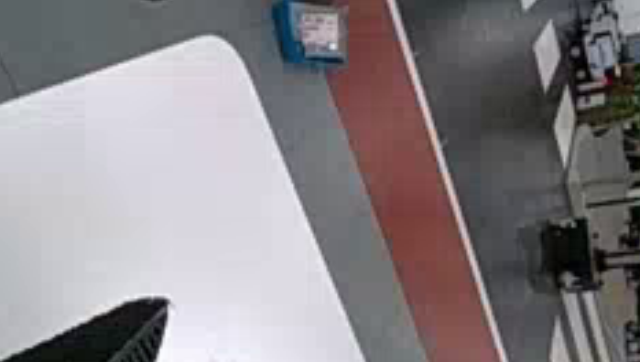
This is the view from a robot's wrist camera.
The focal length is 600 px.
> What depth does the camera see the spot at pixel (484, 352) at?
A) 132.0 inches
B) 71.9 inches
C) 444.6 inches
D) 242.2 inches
A
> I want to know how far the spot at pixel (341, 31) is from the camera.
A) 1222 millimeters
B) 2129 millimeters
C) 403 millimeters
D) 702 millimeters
B
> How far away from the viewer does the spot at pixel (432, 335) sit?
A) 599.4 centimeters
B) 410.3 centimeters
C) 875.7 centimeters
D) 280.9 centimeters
D
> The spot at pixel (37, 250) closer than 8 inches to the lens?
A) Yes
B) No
B
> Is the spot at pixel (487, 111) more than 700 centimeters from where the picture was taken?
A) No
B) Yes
A
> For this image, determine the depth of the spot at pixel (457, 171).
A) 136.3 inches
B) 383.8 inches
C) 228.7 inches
A
